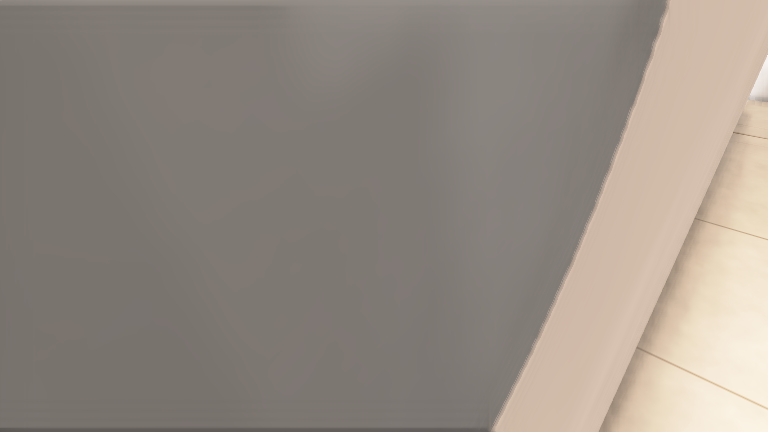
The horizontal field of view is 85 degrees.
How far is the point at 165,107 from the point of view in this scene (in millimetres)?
80

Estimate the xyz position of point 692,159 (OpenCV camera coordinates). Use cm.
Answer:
(4.7, -0.9, 6.4)

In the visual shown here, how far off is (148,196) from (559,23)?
204mm

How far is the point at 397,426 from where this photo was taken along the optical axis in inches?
8.93

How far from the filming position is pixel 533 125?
0.750ft

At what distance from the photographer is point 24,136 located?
0.066 metres

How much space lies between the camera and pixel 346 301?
14.9 cm

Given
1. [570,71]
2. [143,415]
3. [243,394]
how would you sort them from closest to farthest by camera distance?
[143,415]
[243,394]
[570,71]

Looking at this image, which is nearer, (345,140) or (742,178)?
(345,140)

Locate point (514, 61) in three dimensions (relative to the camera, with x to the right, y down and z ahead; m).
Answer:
(0.057, -0.068, 0.185)

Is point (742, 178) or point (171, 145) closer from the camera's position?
point (171, 145)

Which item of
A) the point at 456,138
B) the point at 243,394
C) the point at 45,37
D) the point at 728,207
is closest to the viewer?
the point at 45,37

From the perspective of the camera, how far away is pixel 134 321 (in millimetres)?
90

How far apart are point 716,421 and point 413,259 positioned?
124.0 centimetres

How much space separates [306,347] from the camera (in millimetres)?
140

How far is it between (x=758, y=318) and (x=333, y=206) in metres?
1.518

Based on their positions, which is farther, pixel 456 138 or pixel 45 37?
pixel 456 138

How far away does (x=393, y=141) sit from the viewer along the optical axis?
0.138 meters

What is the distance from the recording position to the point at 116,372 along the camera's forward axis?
9.1 centimetres

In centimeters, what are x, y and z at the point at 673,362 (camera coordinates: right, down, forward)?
(77.4, 39.2, 112.7)

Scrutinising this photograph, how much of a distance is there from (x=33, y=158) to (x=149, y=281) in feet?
0.107

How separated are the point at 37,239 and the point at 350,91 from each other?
0.077m

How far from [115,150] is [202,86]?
20mm
